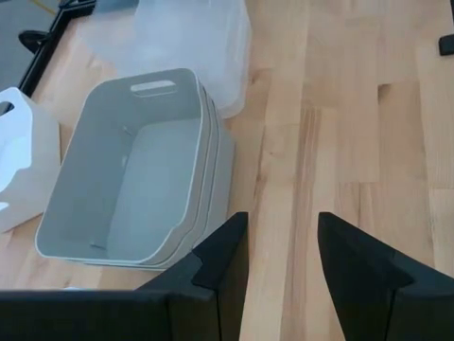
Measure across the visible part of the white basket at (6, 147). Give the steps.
Physical size ≈ 21.9 cm
Opposite edges: (5, 90), (5, 230)
Size in pixels = 230 − 90 = 140 px
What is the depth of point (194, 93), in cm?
34.3
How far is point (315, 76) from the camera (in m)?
0.42
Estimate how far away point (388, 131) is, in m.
0.36
